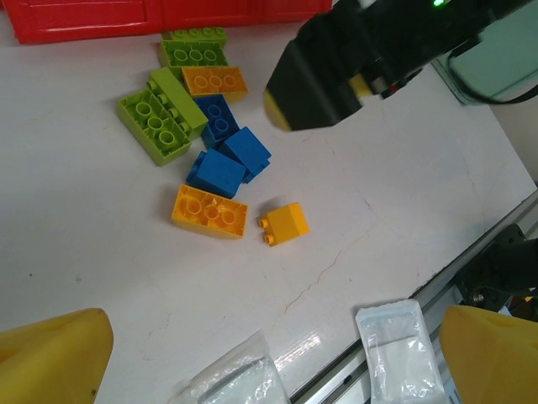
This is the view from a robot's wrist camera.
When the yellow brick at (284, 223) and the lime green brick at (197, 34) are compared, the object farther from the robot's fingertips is the lime green brick.
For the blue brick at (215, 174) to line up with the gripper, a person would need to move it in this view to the right.
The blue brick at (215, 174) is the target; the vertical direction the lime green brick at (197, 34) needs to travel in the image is down.
